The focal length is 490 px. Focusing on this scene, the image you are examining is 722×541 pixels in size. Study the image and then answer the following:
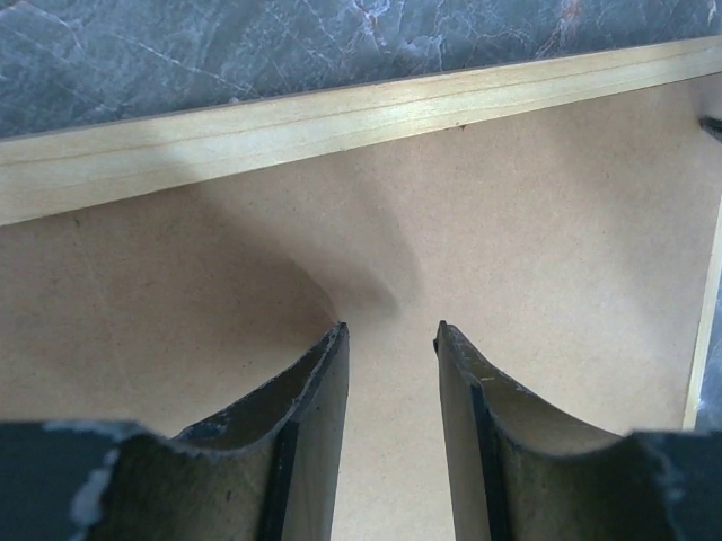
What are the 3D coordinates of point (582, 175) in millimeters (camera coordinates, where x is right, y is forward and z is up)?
(87, 185, 37)

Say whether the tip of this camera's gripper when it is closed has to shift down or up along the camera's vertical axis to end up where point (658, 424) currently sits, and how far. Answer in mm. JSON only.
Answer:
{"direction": "down", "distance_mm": 75}

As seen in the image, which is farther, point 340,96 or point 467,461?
point 340,96

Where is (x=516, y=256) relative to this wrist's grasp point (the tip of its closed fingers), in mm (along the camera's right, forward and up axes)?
(49, 33, 24)

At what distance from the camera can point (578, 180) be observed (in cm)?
18.4

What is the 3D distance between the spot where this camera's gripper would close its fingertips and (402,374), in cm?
3.1

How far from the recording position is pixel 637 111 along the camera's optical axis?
18.7 cm

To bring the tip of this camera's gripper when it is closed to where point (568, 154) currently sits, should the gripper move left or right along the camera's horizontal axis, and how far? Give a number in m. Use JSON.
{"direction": "right", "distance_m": 0.068}

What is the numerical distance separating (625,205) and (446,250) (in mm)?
95

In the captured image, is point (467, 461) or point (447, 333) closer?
point (467, 461)

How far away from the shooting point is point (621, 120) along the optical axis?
0.18m

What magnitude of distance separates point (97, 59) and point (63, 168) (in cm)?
2.6

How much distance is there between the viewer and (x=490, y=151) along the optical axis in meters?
0.16

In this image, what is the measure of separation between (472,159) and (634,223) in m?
0.10

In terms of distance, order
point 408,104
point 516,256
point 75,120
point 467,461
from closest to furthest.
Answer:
1. point 467,461
2. point 75,120
3. point 408,104
4. point 516,256

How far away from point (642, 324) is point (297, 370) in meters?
0.21

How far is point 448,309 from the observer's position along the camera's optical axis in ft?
0.57

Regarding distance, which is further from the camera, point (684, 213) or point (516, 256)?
point (684, 213)

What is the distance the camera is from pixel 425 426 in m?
0.19

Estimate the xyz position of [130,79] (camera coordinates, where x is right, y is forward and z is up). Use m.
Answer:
(-0.052, 0.116, 0.044)

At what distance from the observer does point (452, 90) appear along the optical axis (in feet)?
0.48

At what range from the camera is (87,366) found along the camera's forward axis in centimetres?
12.3

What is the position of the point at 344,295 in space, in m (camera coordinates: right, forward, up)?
(-0.005, 0.152, -0.008)

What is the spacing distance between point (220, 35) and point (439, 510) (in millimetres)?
194

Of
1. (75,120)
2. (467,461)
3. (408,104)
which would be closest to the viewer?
(467,461)

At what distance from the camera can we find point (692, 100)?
0.20 metres
